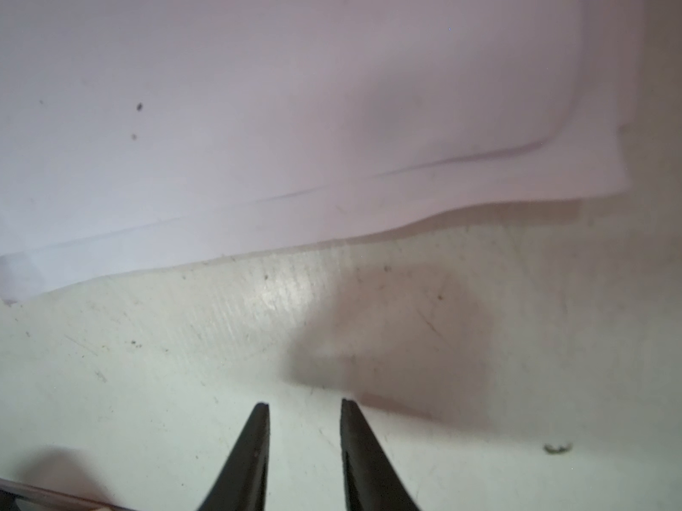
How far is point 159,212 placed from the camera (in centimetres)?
8.8

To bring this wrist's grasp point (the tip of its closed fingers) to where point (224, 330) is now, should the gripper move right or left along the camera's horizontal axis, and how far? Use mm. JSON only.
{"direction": "left", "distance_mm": 30}

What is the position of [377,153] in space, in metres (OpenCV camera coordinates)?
(0.009, -0.024, 0.074)

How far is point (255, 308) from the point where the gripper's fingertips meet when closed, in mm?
37

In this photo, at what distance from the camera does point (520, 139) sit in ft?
0.226

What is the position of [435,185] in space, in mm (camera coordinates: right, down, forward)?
(23, -16, 75)

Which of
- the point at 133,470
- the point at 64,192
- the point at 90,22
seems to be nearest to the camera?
the point at 90,22

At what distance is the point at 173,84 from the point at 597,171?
0.104 meters

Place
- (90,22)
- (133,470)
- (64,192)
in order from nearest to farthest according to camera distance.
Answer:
(90,22) → (64,192) → (133,470)

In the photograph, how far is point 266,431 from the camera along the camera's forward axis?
82mm

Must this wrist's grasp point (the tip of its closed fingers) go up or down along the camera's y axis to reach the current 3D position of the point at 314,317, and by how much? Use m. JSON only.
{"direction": "up", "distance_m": 0.031}

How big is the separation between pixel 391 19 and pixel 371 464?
93mm

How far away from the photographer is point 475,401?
9.6 cm

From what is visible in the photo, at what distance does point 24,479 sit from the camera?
195mm

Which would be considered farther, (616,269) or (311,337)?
(311,337)

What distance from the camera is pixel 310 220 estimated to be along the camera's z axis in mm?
83

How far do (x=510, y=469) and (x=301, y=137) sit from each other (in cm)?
11.8

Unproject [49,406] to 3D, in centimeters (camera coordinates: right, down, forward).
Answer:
(-17.3, 8.4, 14.8)

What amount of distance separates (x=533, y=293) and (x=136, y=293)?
0.432 ft

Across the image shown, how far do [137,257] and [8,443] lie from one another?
0.230 metres

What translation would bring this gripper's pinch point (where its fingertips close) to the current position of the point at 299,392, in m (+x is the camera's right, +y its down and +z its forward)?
(-0.002, -0.001, 0.015)

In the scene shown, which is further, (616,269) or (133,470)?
(133,470)

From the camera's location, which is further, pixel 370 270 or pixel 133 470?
pixel 133 470

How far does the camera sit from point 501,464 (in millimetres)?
102

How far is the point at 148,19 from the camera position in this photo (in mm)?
69

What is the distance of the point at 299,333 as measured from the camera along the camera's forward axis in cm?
9.8

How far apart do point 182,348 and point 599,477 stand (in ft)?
0.473
